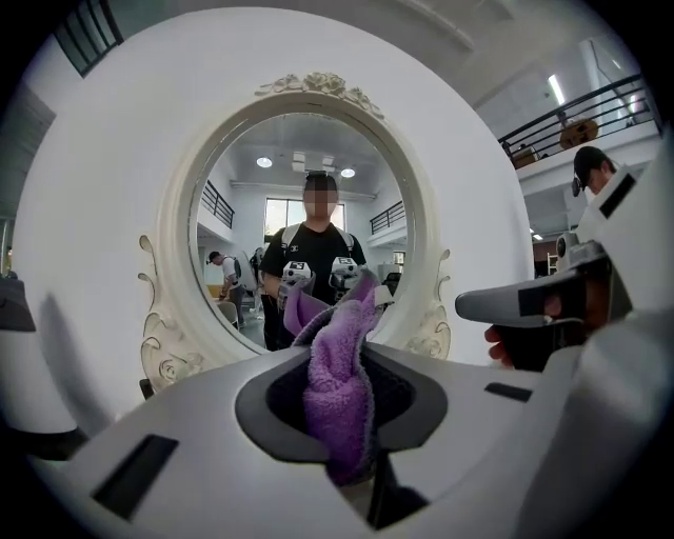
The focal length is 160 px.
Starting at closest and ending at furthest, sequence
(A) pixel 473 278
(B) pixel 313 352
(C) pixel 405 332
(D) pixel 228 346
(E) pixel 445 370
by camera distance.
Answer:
1. (E) pixel 445 370
2. (B) pixel 313 352
3. (D) pixel 228 346
4. (C) pixel 405 332
5. (A) pixel 473 278

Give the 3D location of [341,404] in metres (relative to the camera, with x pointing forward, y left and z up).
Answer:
(0.065, -0.003, -0.069)

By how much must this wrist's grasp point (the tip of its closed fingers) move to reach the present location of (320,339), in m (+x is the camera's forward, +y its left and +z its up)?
(-0.024, 0.017, 0.011)

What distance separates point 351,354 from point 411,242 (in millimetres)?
326

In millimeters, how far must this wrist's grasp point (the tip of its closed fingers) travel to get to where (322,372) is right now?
39

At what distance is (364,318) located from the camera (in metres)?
0.11

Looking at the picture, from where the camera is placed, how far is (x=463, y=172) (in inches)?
16.03

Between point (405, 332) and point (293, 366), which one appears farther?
point (405, 332)

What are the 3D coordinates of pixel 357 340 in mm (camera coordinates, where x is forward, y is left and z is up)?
(91, -13, -45)

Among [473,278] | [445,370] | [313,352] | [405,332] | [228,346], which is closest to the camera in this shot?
[445,370]

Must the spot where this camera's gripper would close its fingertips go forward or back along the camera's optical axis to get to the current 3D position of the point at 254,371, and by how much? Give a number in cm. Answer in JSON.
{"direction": "back", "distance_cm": 4.5}

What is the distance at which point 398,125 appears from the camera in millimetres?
317

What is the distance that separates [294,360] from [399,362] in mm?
56

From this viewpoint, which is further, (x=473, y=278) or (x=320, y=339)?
(x=473, y=278)

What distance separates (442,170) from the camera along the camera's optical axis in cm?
35.7

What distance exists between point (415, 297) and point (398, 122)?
1.446 ft

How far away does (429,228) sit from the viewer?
30.9 cm

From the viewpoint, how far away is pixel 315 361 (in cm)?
7.8

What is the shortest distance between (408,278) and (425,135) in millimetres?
424

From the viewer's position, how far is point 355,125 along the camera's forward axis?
0.33m

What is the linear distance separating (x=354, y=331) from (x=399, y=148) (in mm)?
406

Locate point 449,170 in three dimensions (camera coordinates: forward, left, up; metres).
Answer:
(0.371, -0.332, 0.284)

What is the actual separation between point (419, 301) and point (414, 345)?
0.10 metres

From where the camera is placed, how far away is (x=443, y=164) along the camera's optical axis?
36.4 centimetres

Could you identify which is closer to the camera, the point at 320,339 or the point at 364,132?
the point at 320,339

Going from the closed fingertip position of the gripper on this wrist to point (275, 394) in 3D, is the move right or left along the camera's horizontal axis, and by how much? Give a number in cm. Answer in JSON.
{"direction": "left", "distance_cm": 3.6}

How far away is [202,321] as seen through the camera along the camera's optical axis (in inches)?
7.73
